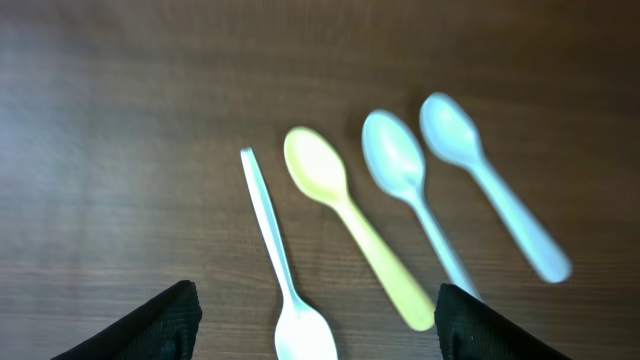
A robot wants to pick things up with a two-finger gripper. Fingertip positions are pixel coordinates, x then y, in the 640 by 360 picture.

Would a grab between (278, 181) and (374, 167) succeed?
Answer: No

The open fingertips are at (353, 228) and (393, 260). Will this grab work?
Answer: No

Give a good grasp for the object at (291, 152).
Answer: [[338, 244], [381, 214]]

